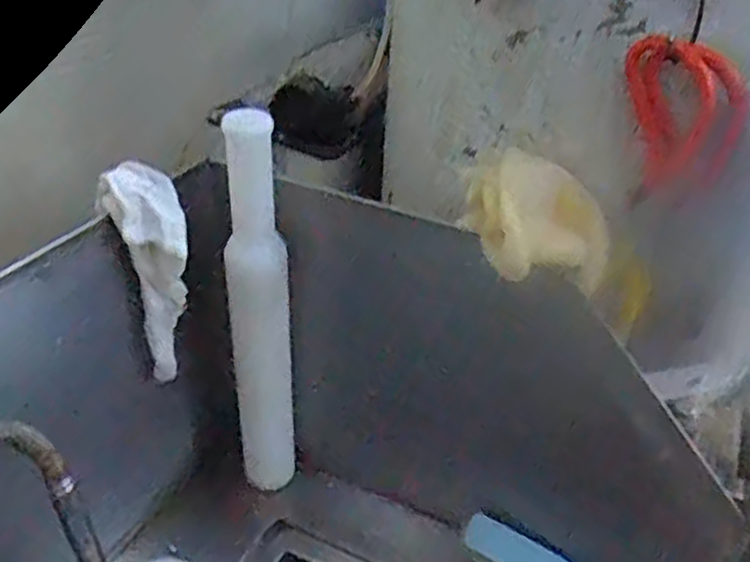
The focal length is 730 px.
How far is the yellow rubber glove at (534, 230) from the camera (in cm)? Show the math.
Edge pixels: (459, 221), (606, 221)
Actual size: about 10.6 cm
Size in pixels = 606 - 459 = 147 px
Distance from the camera = focal length * actual size / size in pixels = 730 * 10.6 / 147 = 52.6 cm
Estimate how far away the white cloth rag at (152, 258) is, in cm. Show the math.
Edge pixels: (105, 170), (175, 378)
Actual size: about 17.5 cm
Size in pixels = sqrt((175 - 105)^2 + (378 - 170)^2) = 219 px
Distance from the camera = focal length * actual size / size in pixels = 730 * 17.5 / 219 = 58.3 cm
